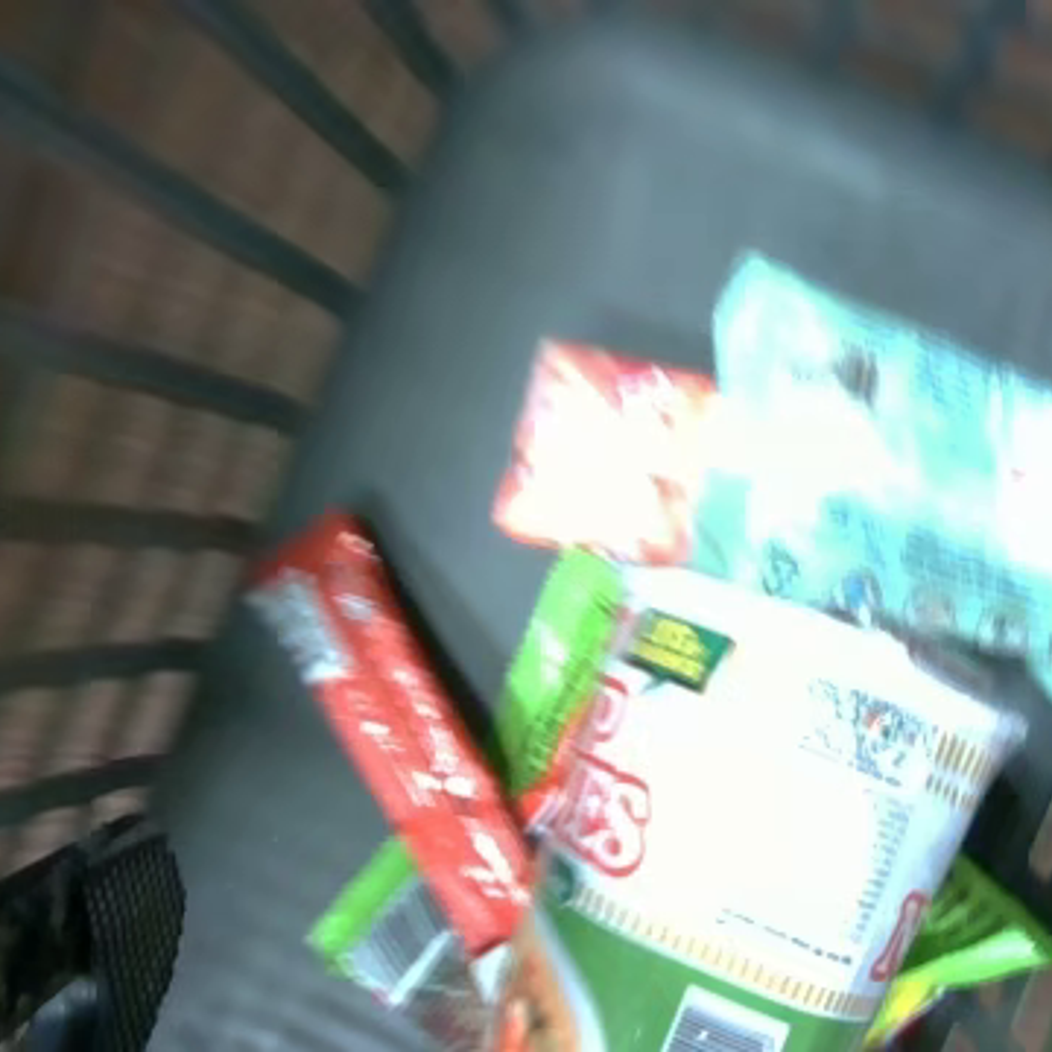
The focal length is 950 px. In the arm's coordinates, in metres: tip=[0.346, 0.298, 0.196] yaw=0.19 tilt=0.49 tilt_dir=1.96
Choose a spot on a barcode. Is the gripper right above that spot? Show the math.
Barcode: at (407, 939)
Spot straight below the gripper: (694, 722)
Gap right in the image ≈ -0.083 m
Gap up in the image ≈ -0.075 m
Image right, in the arm's axes = (cos(yaw), sin(yaw)) = (cos(0.19), sin(0.19)) = (0.982, 0.189)
Image up, in the arm's axes = (-sin(yaw), cos(yaw)) = (-0.189, 0.982)
Move = gap right * image right + gap up * image up = -0.083 * (0.982, 0.189) + (-0.075) * (-0.189, 0.982) = (-0.067, -0.089) m
New position = tip + move = (0.346, 0.298) + (-0.067, -0.089) = (0.279, 0.209) m
Distance to move = sqrt((-0.067)^2 + (-0.089)^2) = 0.111 m
Lined up (within 0.02 m)? 0.111 >= 0.02, so no
